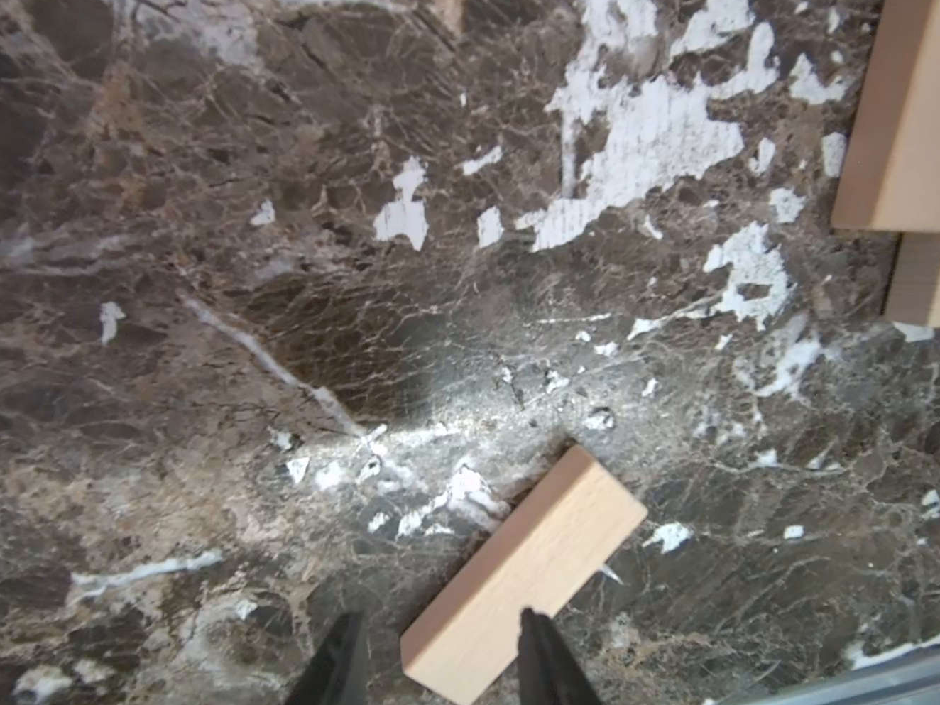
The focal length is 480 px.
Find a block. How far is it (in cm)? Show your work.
Location: (580, 515)
Opposite edges: (425, 685), (612, 477)
Size in the image = √((612 − 425)² + (685 − 477)²) = 280 px
Physical size ≈ 8.9 cm
Distance = focal length × physical size ÷ size in the image = 480 × 8.9 ÷ 280 = 15.3 cm
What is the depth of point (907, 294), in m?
0.156
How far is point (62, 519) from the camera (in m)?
0.135
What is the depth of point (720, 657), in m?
0.200
